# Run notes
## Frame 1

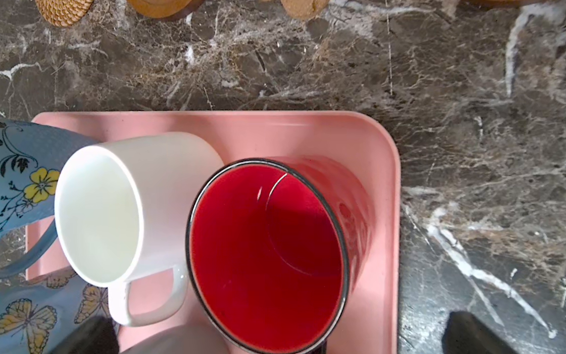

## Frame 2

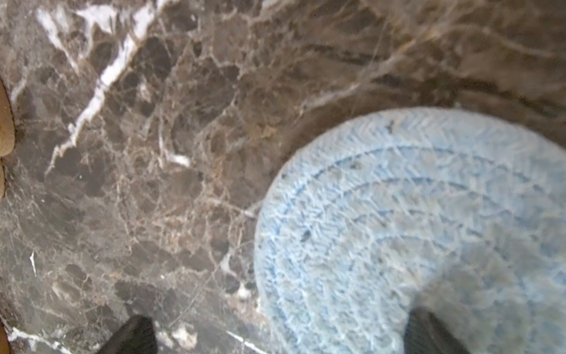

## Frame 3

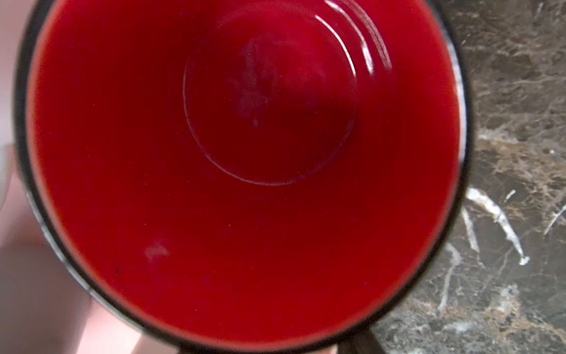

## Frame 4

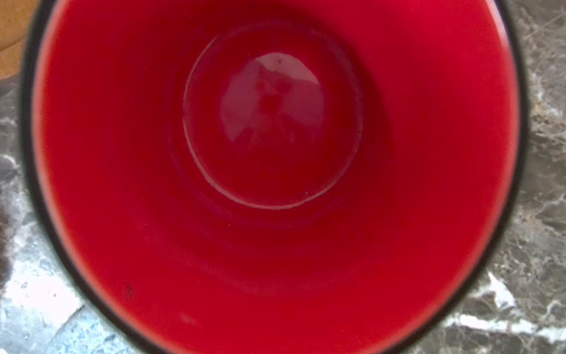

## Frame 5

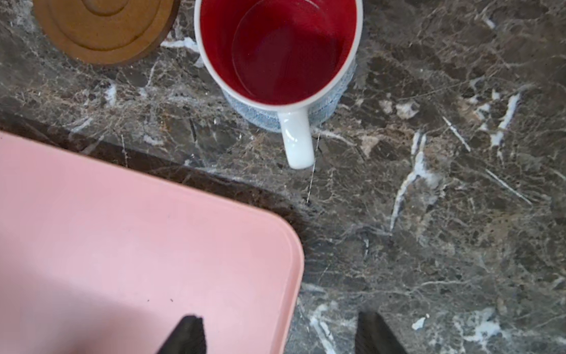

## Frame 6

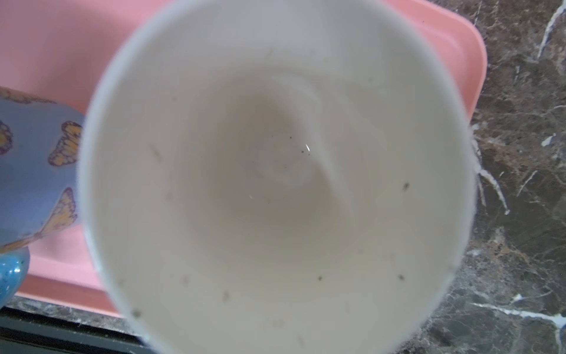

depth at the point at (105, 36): 5.4 in
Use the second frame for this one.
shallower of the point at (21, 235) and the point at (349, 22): the point at (349, 22)
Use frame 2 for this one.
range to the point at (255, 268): 4.8 in
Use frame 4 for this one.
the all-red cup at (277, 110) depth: 5.2 in
